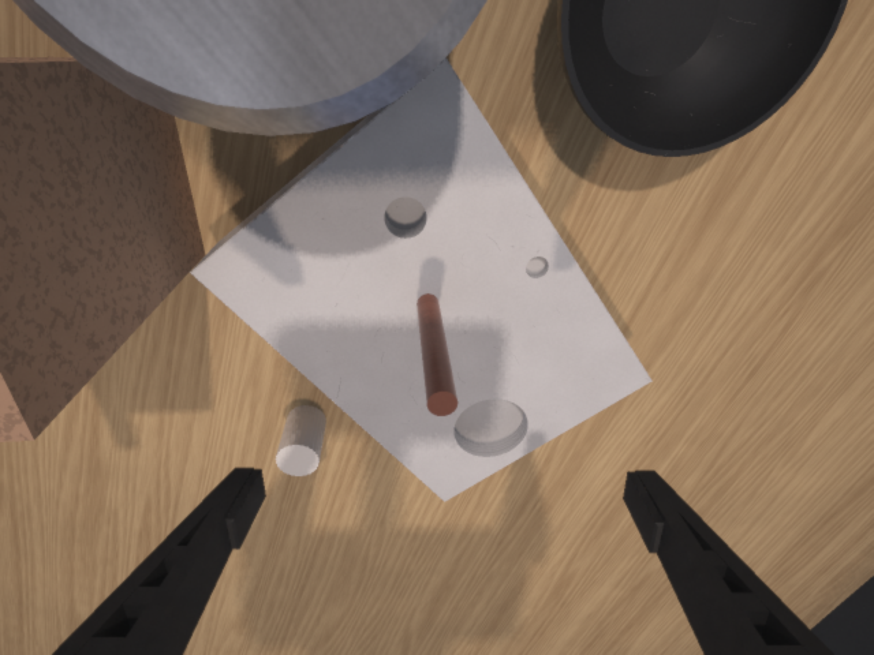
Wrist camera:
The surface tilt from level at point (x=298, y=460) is 0 deg.
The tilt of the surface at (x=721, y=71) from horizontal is 39 deg.
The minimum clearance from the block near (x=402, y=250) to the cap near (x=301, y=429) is 2.5 centimetres.
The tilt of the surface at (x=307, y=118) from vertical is 45 deg.
